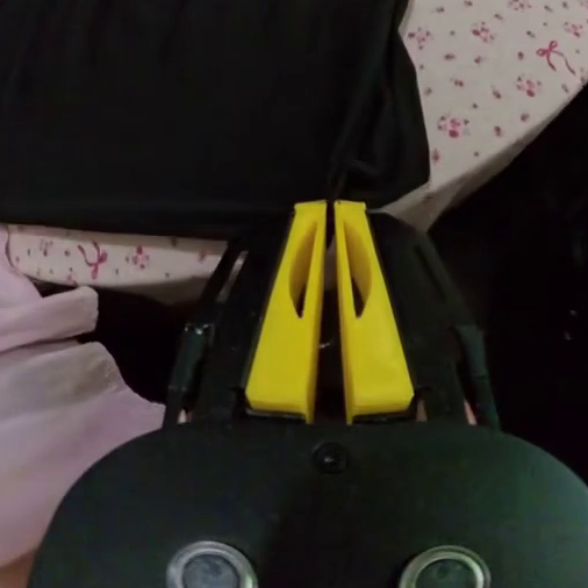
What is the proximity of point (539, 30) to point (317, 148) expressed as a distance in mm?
205

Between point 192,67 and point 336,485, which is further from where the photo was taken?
point 192,67

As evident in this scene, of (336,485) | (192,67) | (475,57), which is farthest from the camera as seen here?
(192,67)

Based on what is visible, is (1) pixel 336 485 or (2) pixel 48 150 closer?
(1) pixel 336 485

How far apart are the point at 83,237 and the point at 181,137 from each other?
0.400 feet

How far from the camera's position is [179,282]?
22.7 cm

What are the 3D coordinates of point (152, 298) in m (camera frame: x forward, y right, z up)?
(0.251, -0.113, -0.007)

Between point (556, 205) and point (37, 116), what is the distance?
107.7 centimetres

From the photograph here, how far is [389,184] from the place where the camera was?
18.2cm

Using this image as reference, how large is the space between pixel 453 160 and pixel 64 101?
0.346 m

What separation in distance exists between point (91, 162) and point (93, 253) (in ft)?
0.250

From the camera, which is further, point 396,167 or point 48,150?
point 48,150

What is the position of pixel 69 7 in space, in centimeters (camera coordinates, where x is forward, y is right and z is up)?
(22.4, -27.9, 30.3)

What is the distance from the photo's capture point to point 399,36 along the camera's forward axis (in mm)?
169

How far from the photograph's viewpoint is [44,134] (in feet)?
0.780

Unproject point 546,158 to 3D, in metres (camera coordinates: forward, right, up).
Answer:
(0.711, 0.745, 0.353)

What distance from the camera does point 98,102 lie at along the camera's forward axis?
225mm

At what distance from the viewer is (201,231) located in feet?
0.689

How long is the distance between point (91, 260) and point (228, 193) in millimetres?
135

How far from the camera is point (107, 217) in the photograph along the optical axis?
224 mm

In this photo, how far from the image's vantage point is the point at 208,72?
20.3cm

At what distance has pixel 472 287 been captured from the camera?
902 millimetres

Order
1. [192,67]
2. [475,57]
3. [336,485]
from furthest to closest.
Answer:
[192,67]
[475,57]
[336,485]
